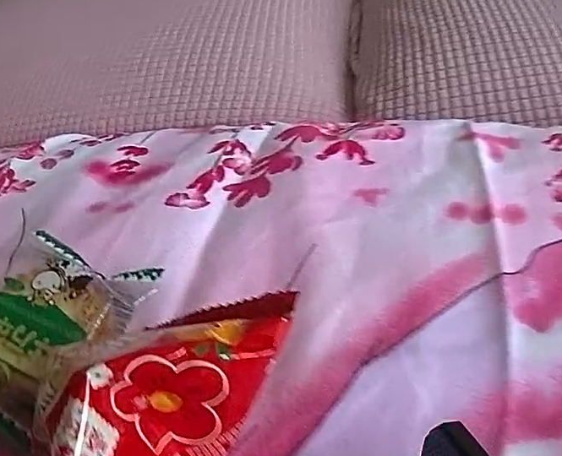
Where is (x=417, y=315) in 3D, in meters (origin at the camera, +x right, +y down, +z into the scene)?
(0.043, 0.026, 0.157)

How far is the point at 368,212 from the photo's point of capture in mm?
192

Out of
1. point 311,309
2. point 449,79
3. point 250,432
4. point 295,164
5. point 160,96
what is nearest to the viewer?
point 250,432

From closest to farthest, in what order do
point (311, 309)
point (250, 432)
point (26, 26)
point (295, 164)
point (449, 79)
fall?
point (250, 432) → point (311, 309) → point (295, 164) → point (449, 79) → point (26, 26)

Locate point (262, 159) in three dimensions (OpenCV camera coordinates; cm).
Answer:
(-0.8, -3.0, 22.8)

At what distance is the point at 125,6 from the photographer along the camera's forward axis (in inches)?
18.67

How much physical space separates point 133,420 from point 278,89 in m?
0.26

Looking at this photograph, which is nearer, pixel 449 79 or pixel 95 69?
pixel 449 79

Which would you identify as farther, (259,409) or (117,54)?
(117,54)

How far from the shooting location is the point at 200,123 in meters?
0.30

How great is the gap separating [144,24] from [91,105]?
129 millimetres

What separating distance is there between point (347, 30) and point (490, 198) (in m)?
0.28

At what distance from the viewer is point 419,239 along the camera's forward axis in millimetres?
179

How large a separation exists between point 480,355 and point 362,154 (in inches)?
4.13

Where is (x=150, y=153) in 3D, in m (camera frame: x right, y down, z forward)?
(-0.065, -0.038, 0.254)

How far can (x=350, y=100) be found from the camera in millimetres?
344

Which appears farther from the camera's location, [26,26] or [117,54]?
[26,26]

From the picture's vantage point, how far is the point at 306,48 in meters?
0.37

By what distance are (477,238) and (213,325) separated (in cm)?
10.3

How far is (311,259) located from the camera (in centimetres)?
18.0

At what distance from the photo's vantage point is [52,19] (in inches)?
20.01

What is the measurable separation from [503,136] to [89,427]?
0.21 metres

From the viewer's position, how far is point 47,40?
17.79 inches
